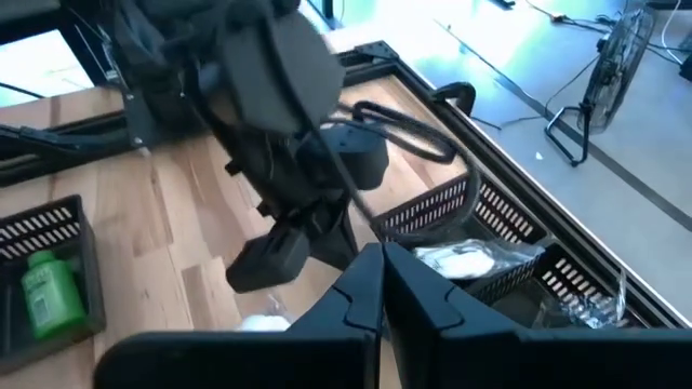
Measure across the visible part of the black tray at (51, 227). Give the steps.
Physical size ≈ 15.0 cm
Edge pixels: (52, 202), (52, 352)
Apparent size = 352 − 202 = 150 px
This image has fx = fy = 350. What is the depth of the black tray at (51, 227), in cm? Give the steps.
Depth = focal length × physical size / apparent size = 350 × 15.0 / 150 = 35.0 cm
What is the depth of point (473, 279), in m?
0.321
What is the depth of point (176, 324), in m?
0.343
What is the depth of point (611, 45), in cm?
146.0
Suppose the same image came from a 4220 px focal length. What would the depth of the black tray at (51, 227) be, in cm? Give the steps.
Depth = focal length × physical size / apparent size = 4220 × 15.0 / 150 = 422.0 cm
